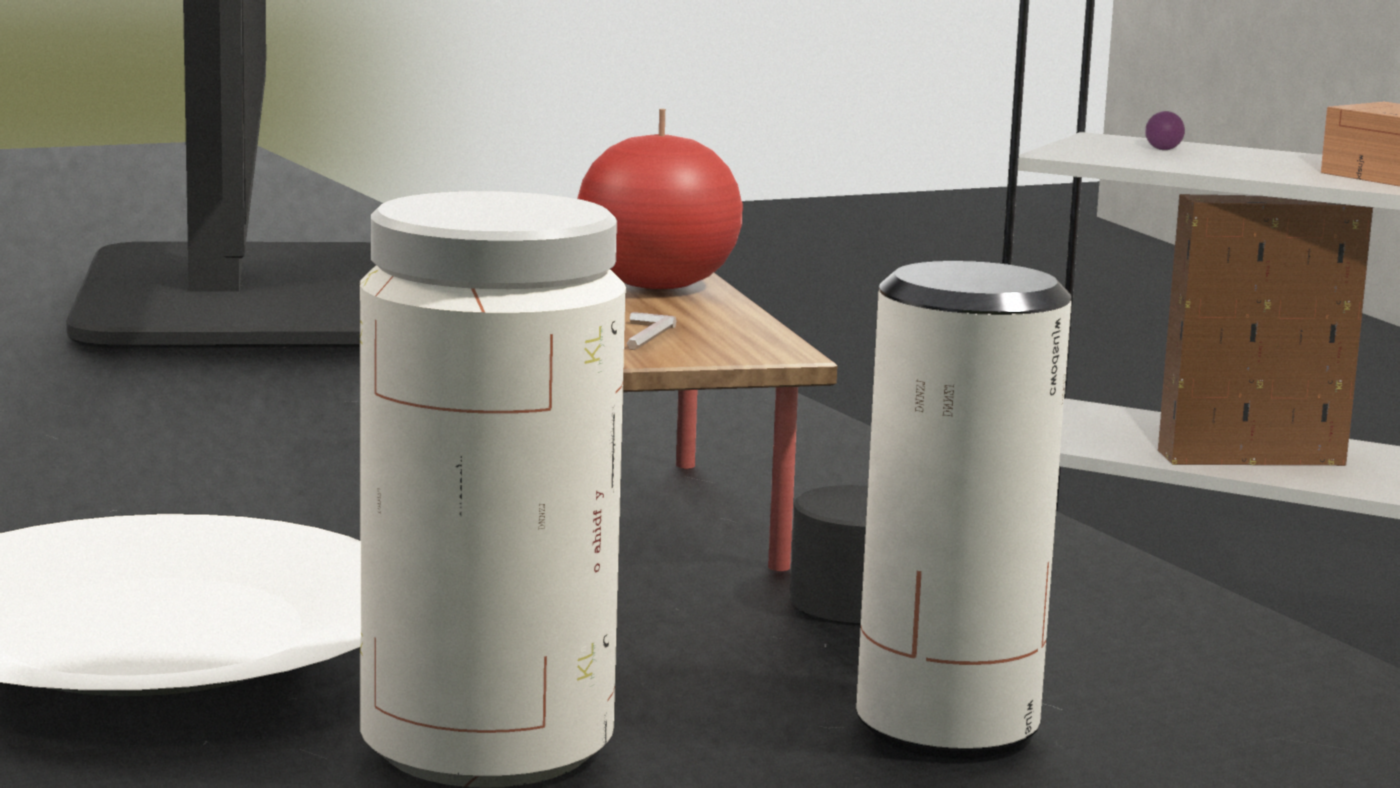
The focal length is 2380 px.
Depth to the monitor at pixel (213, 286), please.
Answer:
approx. 119.7 cm
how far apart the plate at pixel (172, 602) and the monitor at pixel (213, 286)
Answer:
approx. 45.6 cm
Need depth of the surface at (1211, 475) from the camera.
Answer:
approx. 249.1 cm
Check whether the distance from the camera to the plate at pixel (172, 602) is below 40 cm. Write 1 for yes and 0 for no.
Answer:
0
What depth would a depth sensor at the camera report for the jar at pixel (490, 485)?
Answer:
approx. 61.4 cm
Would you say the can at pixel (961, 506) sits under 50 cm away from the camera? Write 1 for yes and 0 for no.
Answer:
0
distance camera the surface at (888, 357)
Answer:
approx. 65.4 cm
